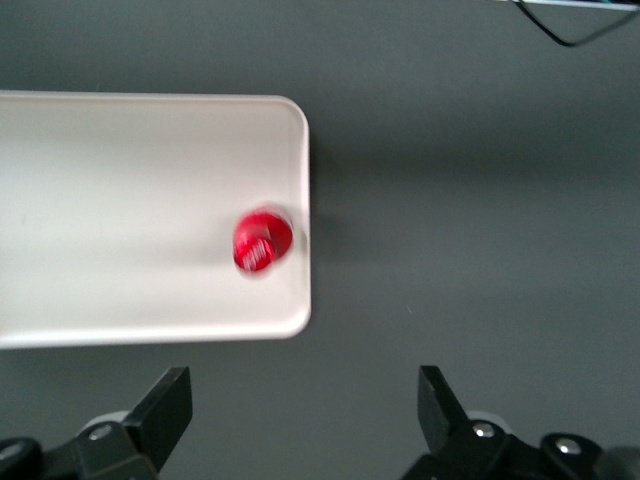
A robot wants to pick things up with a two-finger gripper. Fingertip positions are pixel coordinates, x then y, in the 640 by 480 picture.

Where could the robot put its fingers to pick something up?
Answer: [[257, 200], [265, 289]]

